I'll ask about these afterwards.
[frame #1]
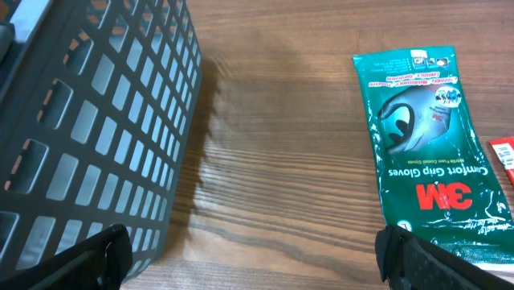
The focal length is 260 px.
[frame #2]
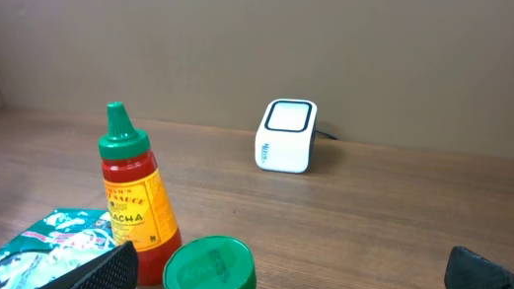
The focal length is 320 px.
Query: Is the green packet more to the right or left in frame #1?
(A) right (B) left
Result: A
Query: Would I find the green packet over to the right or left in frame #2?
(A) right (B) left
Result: B
